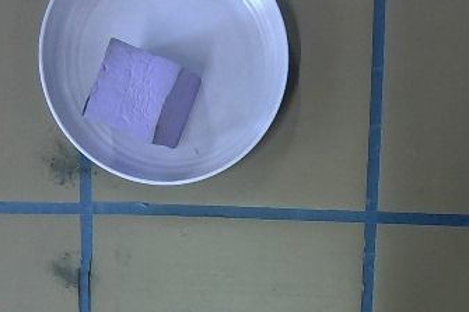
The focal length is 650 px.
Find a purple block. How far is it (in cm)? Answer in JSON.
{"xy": [142, 90], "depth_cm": 47.5}
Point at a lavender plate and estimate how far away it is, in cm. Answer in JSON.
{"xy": [233, 6], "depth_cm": 52.5}
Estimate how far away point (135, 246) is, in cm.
54.9
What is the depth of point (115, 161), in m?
0.527
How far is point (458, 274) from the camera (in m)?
0.543
